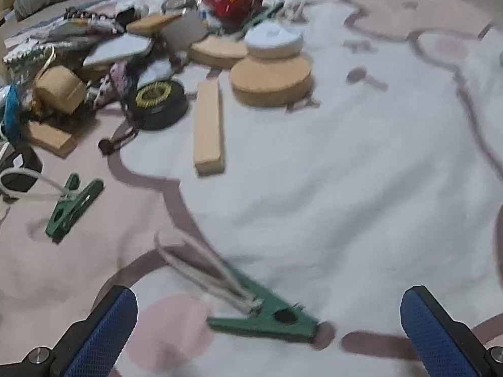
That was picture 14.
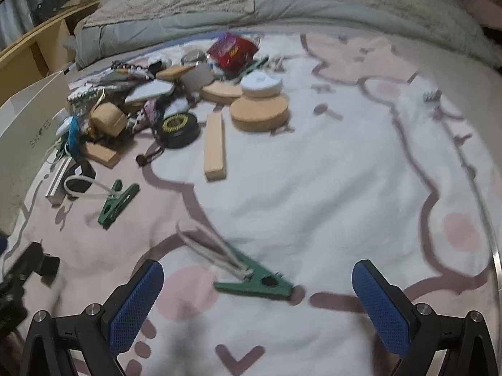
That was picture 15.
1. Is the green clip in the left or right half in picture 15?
Left
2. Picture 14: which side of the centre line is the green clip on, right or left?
Left
